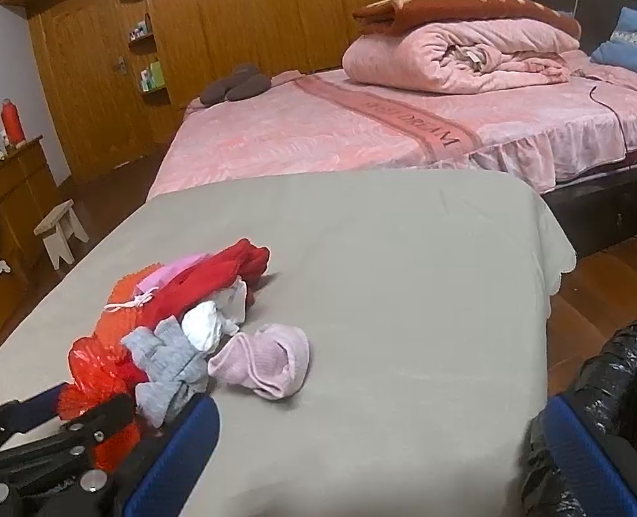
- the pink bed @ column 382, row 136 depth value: 83.2 centimetres
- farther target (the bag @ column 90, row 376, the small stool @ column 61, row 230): the small stool
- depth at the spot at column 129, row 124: 331.7 centimetres
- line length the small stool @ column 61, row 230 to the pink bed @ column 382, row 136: 182.4 centimetres
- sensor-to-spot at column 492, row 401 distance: 19.7 centimetres
